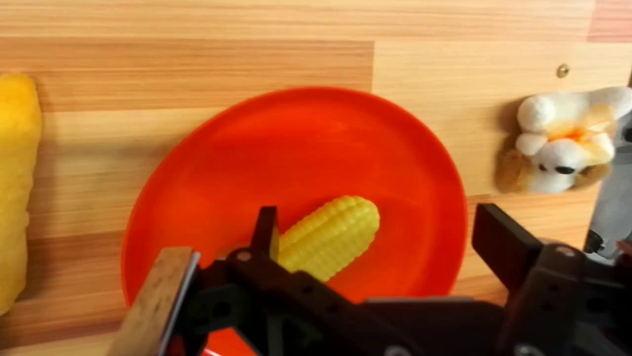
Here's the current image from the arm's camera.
**Tell me the distance from the viewpoint to the red plate seen at (296, 149).**
19.6 cm

**What's the z-distance of the corn cob seen at (329, 238) from the camera?**
19.8 cm

**Which one is closer up, point (390, 22) or point (404, 198)?**
point (390, 22)

